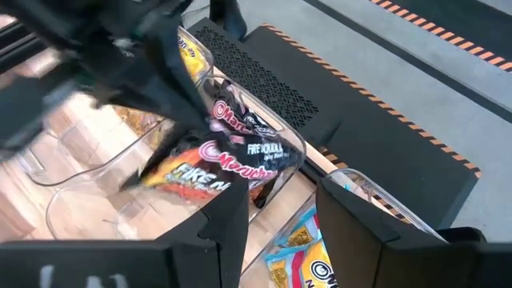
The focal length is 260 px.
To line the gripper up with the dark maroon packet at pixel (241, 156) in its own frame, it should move 1.3 inches to the left and 2.4 inches down.
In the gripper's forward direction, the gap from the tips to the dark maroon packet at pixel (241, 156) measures 7.1 inches.
